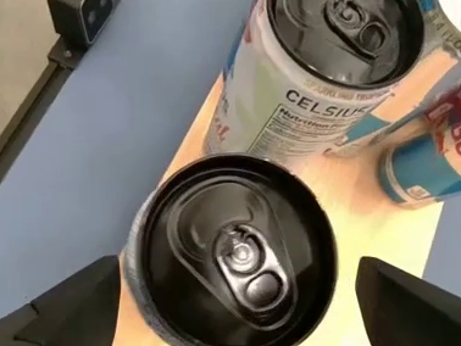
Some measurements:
From the camera's viewpoint, should the black-topped can @ x=328, y=49 be moved left or right to close the sideways gap to the black can @ x=231, y=264?
=> left
If this photo were printed on thin paper and held up to a light, would the black can @ x=231, y=264 look to the left or right of the black-topped can @ x=328, y=49 when seen from the back?
=> right
